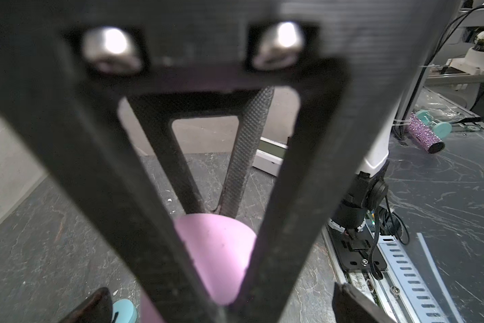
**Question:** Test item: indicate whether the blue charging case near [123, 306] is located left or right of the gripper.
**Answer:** left

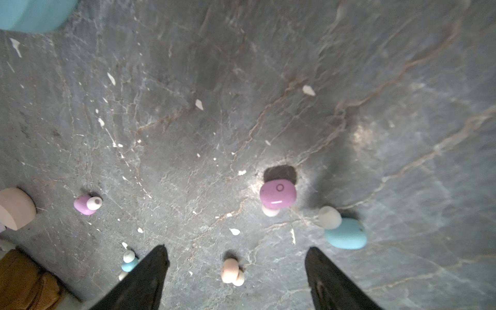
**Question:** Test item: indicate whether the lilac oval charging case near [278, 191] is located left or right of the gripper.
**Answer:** right

